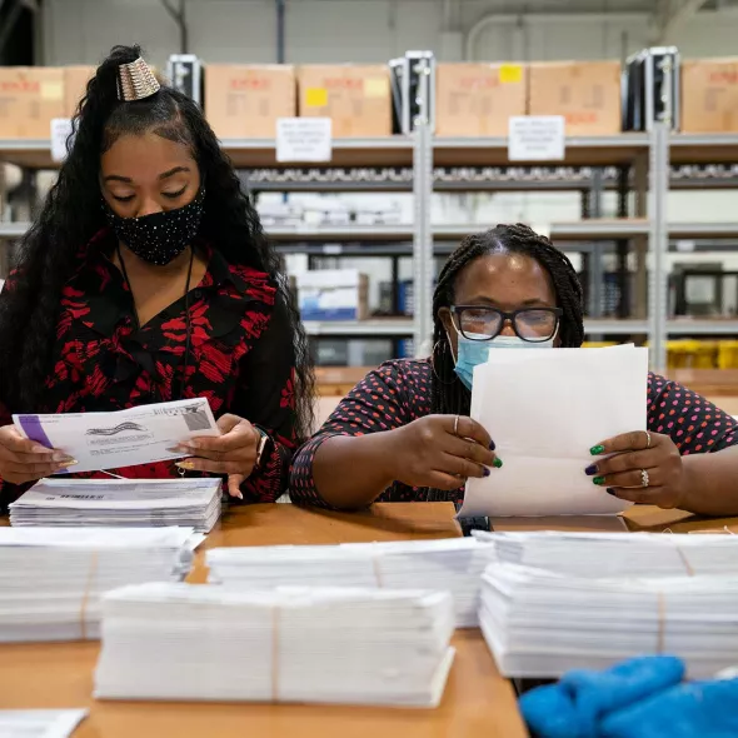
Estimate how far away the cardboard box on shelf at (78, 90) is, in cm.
383.4
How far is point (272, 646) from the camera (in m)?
0.67
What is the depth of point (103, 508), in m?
1.14
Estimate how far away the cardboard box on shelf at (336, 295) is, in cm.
395.5
